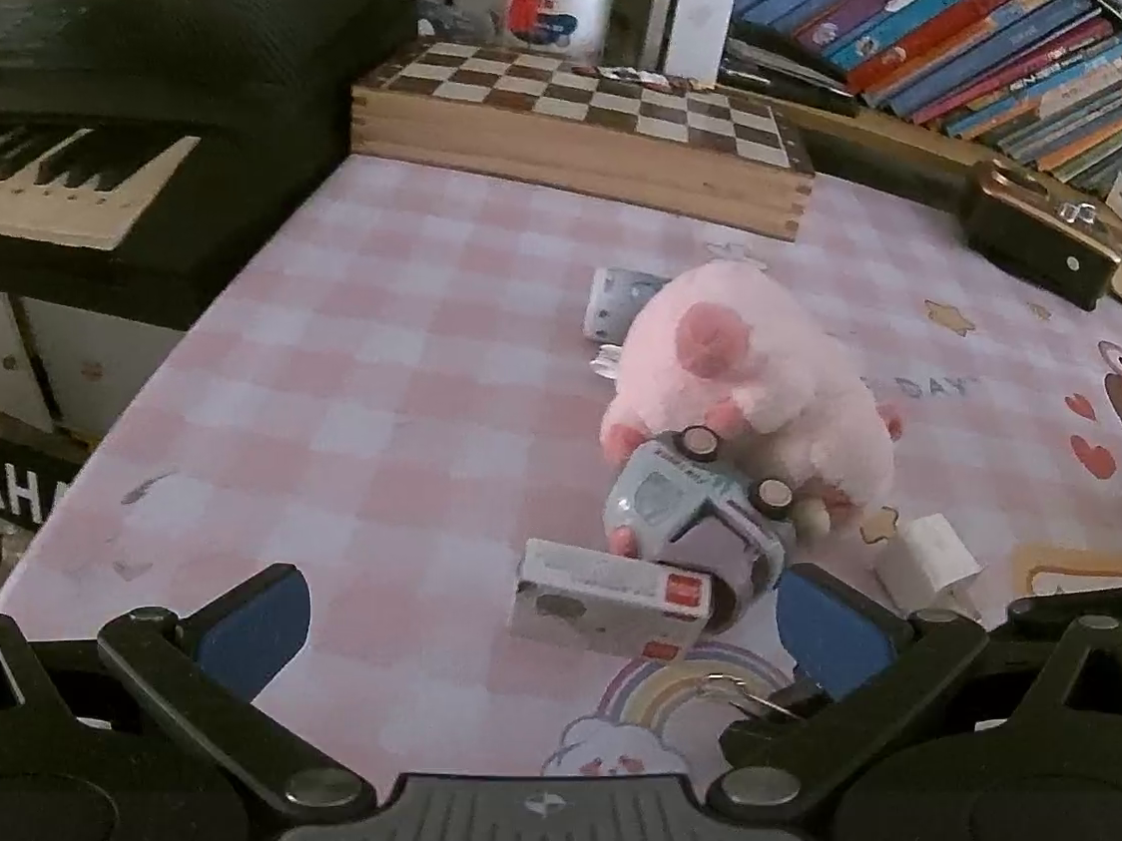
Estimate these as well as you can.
Query: Compared with the wooden chessboard located at (x=615, y=133), is the grey toy car closer to the camera or farther from it?
Result: closer
Query: From the camera's point of view, does the wooden chessboard located at (x=615, y=133) need to move closer or farther to get to the box located at (x=576, y=597)?
Result: closer
Query: Picture-wise, does getting the grey toy car to the wooden chessboard located at (x=615, y=133) require moving it down or up?
Result: up
